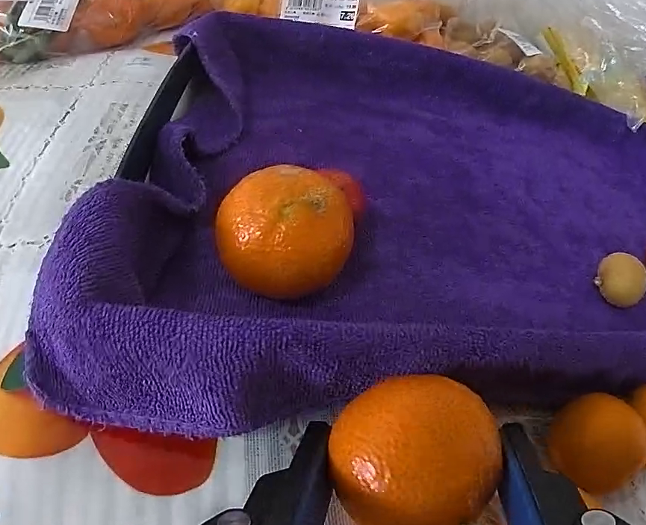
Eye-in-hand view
Is it the spot at pixel 296,373 or the spot at pixel 287,81 that's closer to the camera?

the spot at pixel 296,373

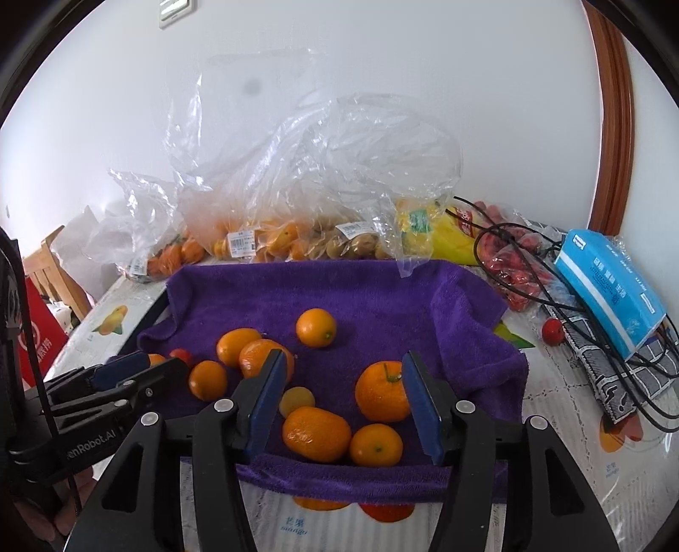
Is it the spot at pixel 321,334 or the spot at pixel 421,283 that's closer to the camera?

the spot at pixel 321,334

